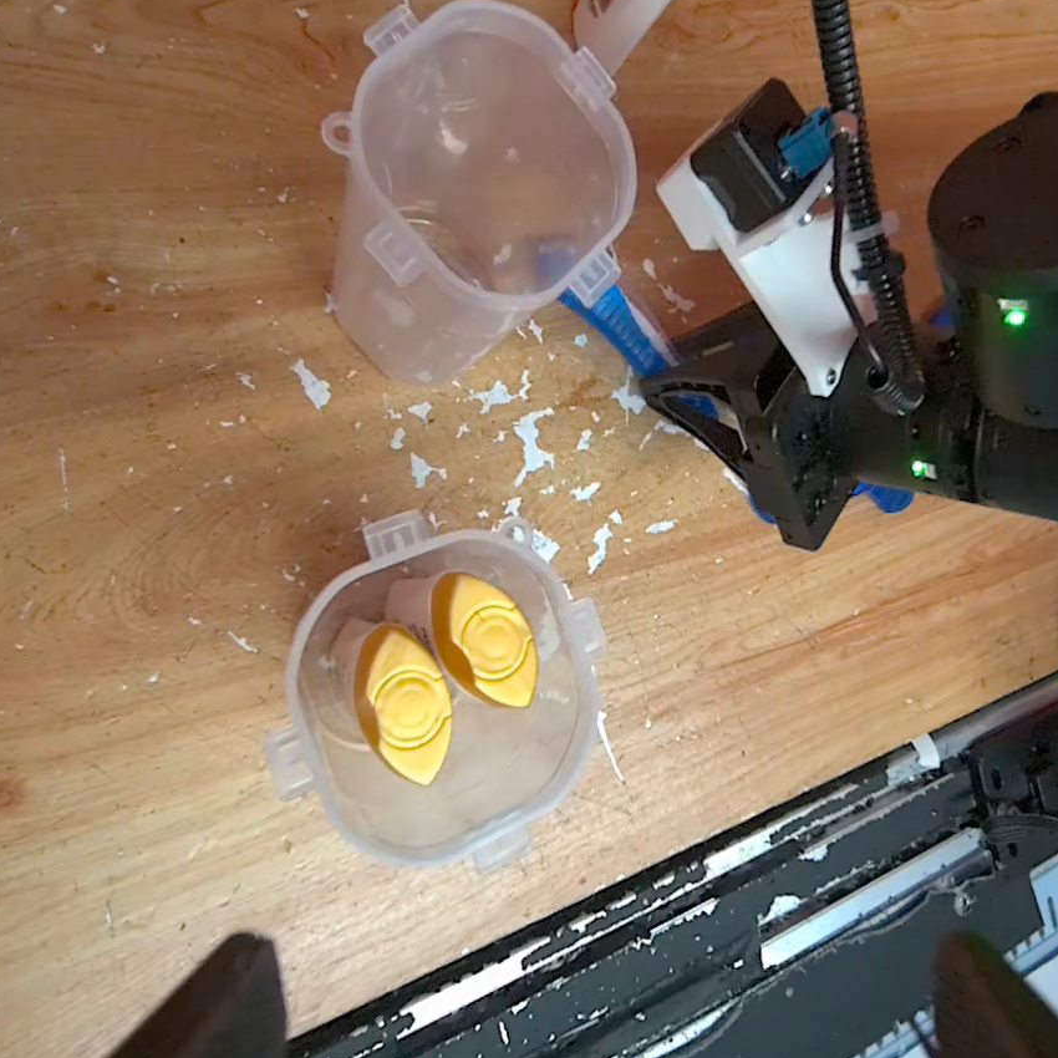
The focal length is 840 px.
**how big is the yellow-capped bottle at (462,614) lengthwise
1. 4.5 centimeters 2. 1.2 centimeters 3. 2.3 centimeters 4. 0.6 centimeters**
1

**The yellow-capped bottle at (462,614): how wide?
1. 2.7 centimeters 2. 5.8 centimeters**
1

**Give the depth of the yellow-capped bottle at (462,614) relative to the camera.
1. 85.4 centimeters 2. 161.9 centimeters 3. 23.7 centimeters 4. 45.0 centimeters**
3

